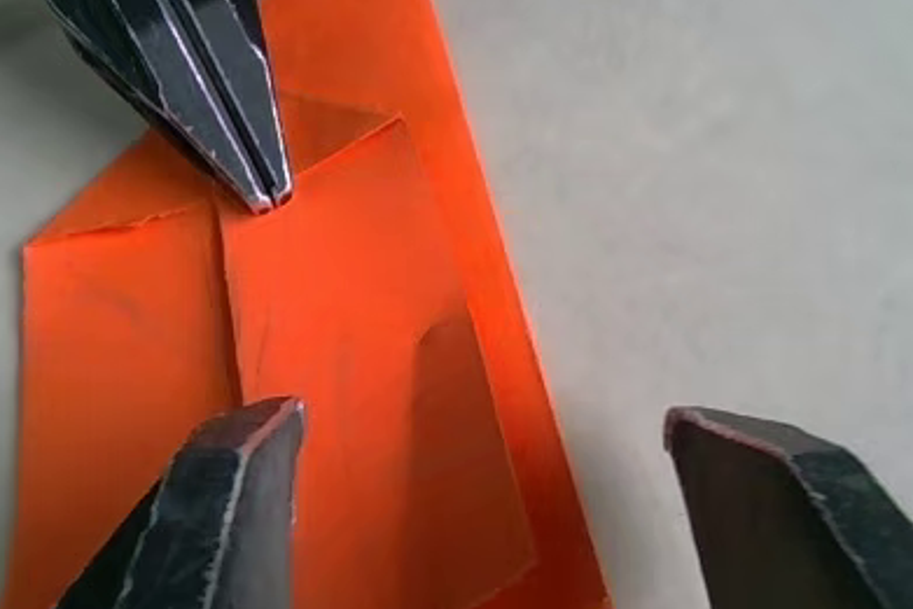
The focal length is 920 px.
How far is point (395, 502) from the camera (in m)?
0.116
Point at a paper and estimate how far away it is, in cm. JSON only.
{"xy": [365, 302], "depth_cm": 13.2}
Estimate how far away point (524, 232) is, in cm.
13.6
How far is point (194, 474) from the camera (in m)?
0.074
